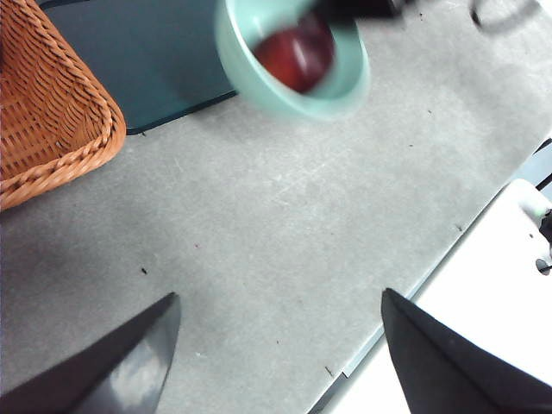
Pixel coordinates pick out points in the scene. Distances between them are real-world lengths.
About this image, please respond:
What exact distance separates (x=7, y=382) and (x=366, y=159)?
0.350m

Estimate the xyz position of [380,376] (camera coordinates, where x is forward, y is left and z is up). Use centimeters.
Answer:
(31.5, -7.9, -13.5)

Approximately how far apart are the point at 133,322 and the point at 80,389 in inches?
1.09

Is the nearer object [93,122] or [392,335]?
[392,335]

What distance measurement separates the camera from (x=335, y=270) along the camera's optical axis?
344 millimetres

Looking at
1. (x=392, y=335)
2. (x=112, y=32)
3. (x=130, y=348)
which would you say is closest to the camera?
(x=130, y=348)

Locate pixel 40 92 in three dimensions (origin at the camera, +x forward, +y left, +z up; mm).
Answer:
(291, 180, 85)

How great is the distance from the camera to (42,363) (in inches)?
9.55

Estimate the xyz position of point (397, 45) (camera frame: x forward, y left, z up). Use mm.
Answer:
(534, -155, 221)

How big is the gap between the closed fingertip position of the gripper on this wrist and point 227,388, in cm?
18.2

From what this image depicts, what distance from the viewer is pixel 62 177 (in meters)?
0.237

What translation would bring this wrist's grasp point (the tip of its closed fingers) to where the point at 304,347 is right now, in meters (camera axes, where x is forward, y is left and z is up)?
(0.181, -0.016, -0.079)

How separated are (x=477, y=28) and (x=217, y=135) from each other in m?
0.515

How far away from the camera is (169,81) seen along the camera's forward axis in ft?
1.207

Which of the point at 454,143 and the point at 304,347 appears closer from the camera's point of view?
the point at 304,347

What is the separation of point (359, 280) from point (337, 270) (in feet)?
0.072

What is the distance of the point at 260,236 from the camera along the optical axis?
1.093 ft

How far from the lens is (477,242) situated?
1.367 feet

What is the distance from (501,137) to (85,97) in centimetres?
49.4

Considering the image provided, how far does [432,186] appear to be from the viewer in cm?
43.4

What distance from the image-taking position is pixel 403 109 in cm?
47.8

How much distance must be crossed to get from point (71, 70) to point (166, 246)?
0.139 metres

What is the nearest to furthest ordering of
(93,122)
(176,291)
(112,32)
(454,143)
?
(93,122), (176,291), (112,32), (454,143)

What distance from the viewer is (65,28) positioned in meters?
0.354

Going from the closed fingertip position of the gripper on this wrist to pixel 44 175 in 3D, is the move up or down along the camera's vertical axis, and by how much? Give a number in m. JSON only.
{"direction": "up", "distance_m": 0.049}

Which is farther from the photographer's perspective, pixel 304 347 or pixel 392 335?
pixel 304 347

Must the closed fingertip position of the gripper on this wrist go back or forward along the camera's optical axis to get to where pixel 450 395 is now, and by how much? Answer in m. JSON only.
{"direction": "back", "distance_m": 0.042}
